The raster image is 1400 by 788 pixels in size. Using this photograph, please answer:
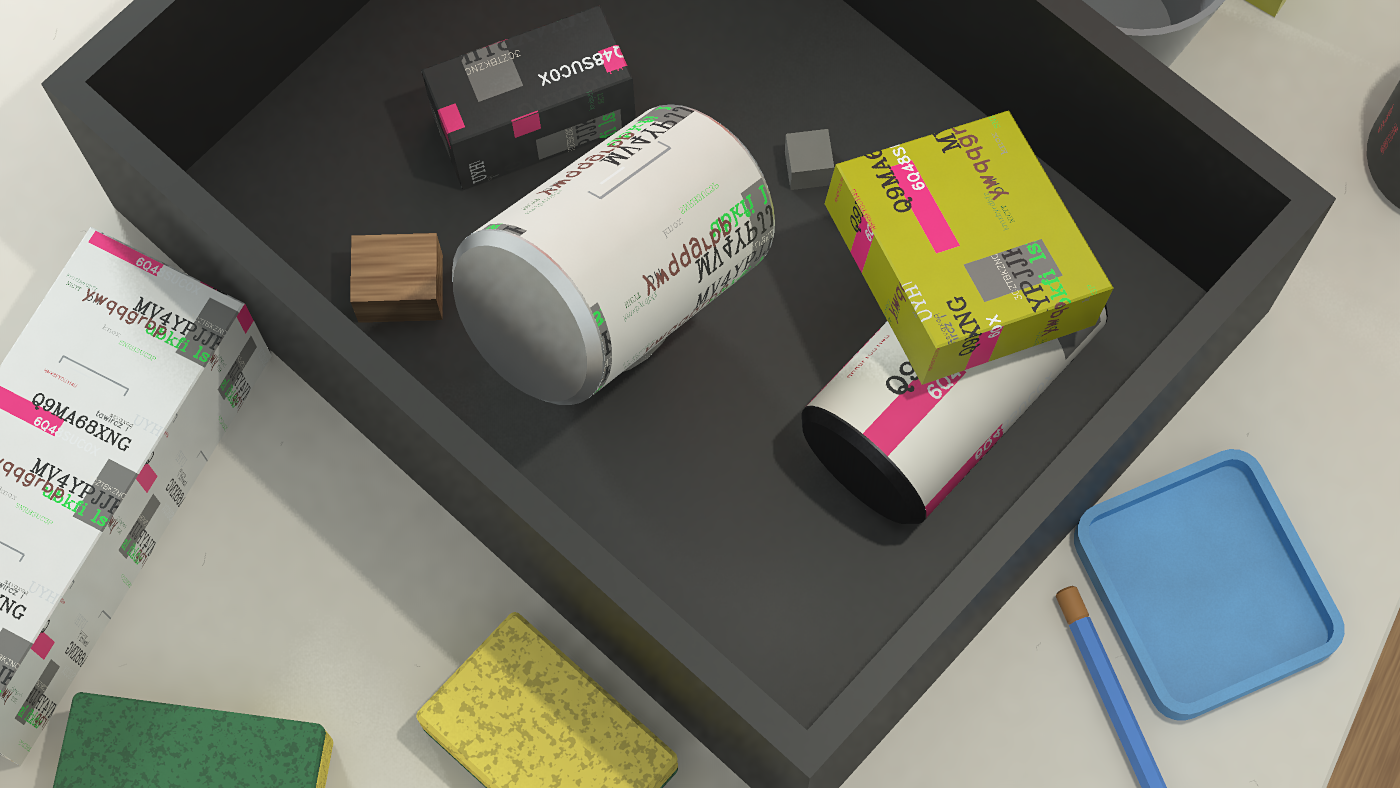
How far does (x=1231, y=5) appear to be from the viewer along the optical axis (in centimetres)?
108.0

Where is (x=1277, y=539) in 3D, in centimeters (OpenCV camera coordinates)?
(23.8, 6.0, 99.6)

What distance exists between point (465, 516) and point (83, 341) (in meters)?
0.167

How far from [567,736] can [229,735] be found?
0.435 ft

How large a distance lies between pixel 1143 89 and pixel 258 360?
1.247 feet

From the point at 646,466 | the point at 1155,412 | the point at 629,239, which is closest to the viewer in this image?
the point at 629,239

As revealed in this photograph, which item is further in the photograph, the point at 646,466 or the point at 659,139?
the point at 646,466

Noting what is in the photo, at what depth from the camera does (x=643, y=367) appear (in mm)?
1023

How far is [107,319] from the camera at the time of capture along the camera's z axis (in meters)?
0.967

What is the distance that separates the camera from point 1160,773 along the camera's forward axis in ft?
3.160

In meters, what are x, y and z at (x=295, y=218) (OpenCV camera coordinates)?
(-0.175, -0.076, 1.047)

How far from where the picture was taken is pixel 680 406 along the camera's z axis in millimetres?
1017

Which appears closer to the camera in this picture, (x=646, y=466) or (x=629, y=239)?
(x=629, y=239)

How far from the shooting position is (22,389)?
958 millimetres

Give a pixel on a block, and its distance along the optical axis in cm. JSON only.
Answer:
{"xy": [809, 159], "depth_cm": 103.4}

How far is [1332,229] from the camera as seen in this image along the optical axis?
3.427 feet

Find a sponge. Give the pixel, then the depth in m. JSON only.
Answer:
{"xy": [540, 720], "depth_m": 0.951}

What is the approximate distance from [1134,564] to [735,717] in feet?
0.701

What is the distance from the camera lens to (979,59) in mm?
1024
